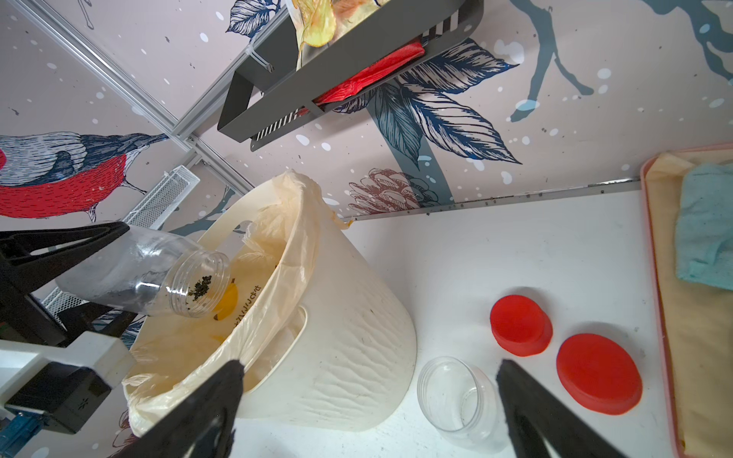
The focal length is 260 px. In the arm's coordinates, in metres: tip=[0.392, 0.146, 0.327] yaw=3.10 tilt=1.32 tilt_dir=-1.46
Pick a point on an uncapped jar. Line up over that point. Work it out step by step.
Uncapped jar: at (159, 273)
Going straight down, the gripper lands: below the picture
Offset right in the picture ~ -0.205 m
Offset up in the picture ~ 0.104 m
Picture right, in the arm's axes = (cos(yaw), sin(yaw)) = (cos(3.10), sin(3.10)) = (-0.999, 0.042)
Picture up, in the arm's axes = (-sin(yaw), cos(yaw)) = (-0.042, -0.999)
Move = offset right * picture right + offset up * picture up = -0.205 * (-0.999, 0.042) + 0.104 * (-0.042, -0.999) = (0.200, -0.113) m
Goal = tip + move = (0.392, 0.146) + (0.200, -0.113) = (0.592, 0.033) m
Length of the move = sqrt(0.200**2 + (-0.113)**2) = 0.230 m
Lined up before moving (within 0.02 m)? 0.230 >= 0.02, so no
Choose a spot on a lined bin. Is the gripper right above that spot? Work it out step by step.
Lined bin: at (337, 357)
Going straight down, the gripper lands: below the picture
Offset right in the picture ~ -0.120 m
Offset up in the picture ~ 0.075 m
Picture right, in the arm's axes = (cos(yaw), sin(yaw)) = (cos(3.10), sin(3.10)) = (-0.999, 0.042)
Picture up, in the arm's axes = (-sin(yaw), cos(yaw)) = (-0.042, -0.999)
Move = offset right * picture right + offset up * picture up = -0.120 * (-0.999, 0.042) + 0.075 * (-0.042, -0.999) = (0.117, -0.080) m
Goal = tip + move = (0.392, 0.146) + (0.117, -0.080) = (0.509, 0.066) m
Length of the move = sqrt(0.117**2 + (-0.080)**2) = 0.142 m
Lined up (within 0.02 m)? 0.142 >= 0.02, so no
